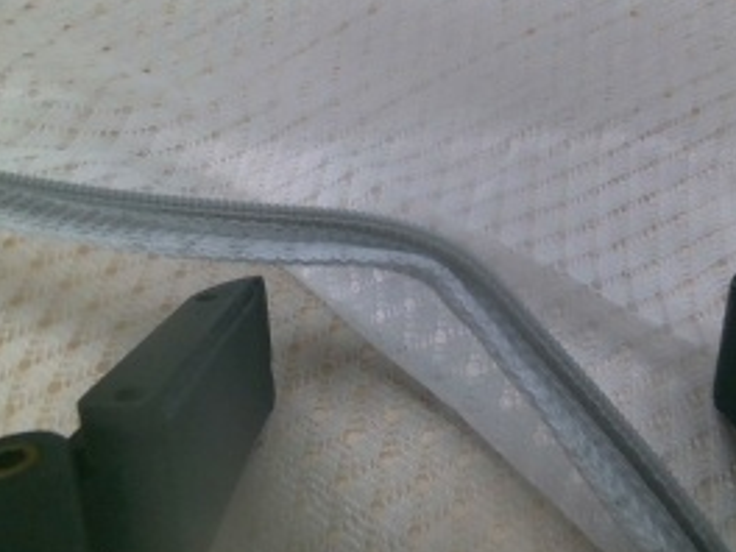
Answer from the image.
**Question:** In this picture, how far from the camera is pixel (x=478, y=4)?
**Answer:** 145 mm

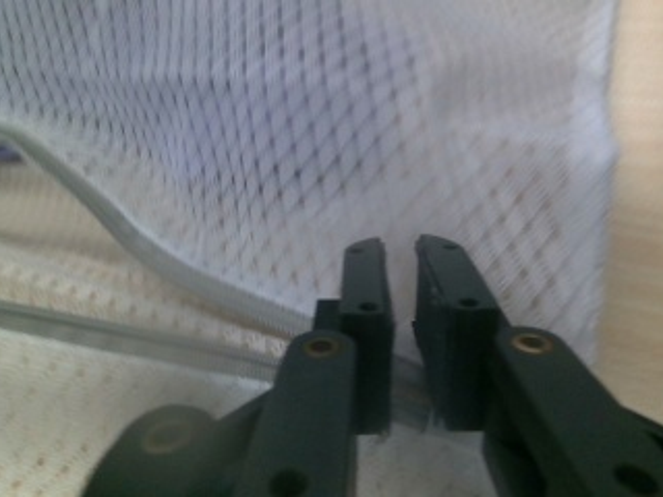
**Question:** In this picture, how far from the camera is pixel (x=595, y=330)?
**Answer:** 110 mm

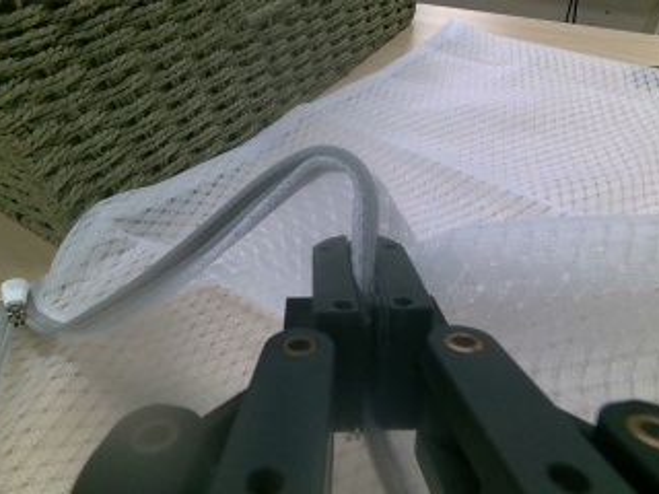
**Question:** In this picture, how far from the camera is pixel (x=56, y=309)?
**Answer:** 196 mm

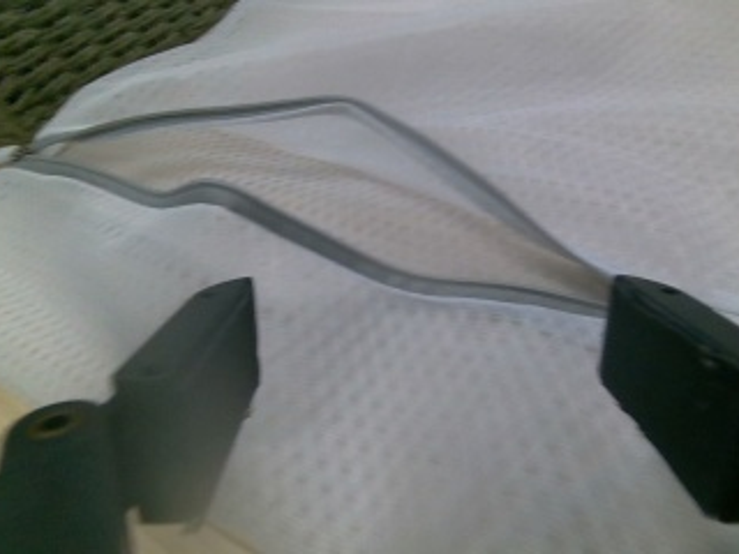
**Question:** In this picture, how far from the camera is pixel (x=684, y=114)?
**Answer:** 227 mm

